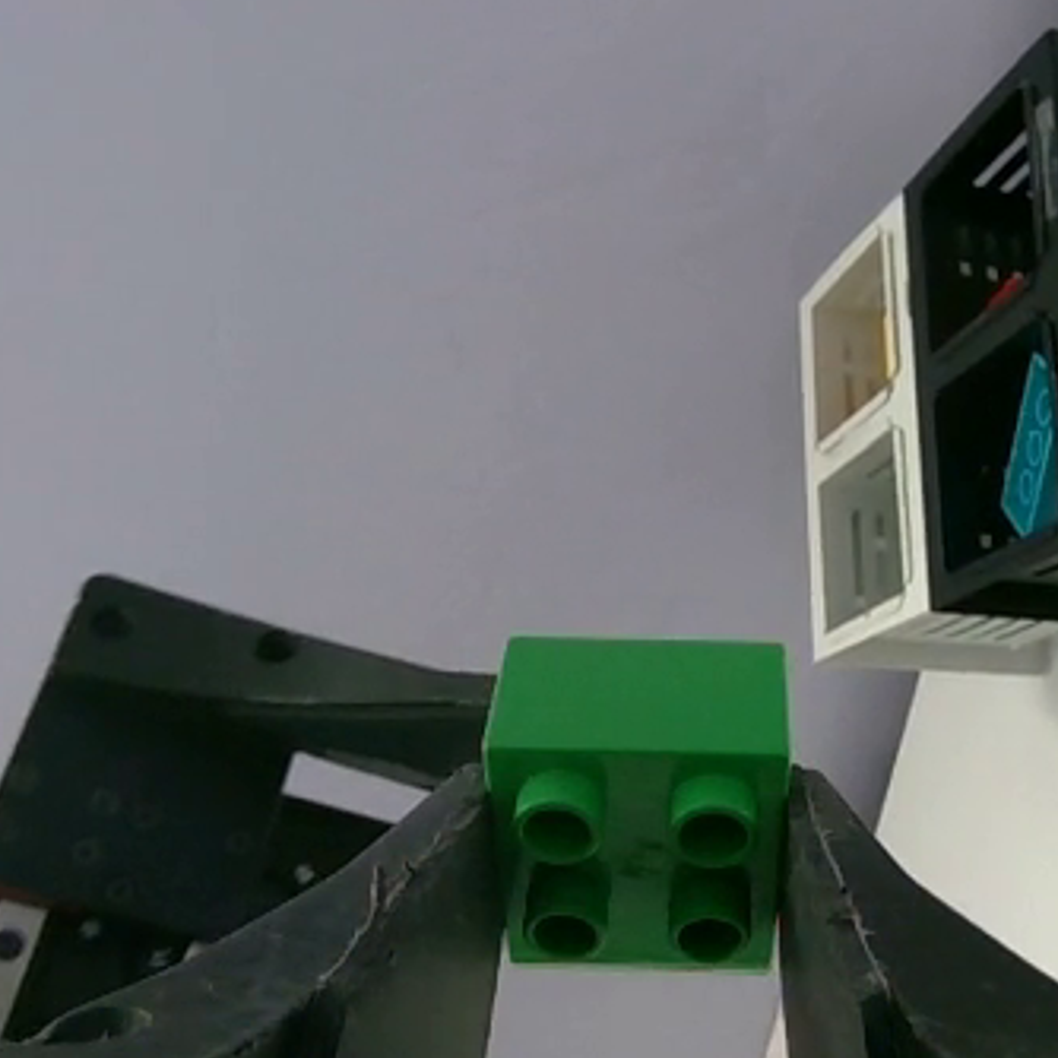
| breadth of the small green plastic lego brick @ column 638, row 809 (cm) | 3.1 |
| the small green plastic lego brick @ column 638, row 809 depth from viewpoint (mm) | 134 |
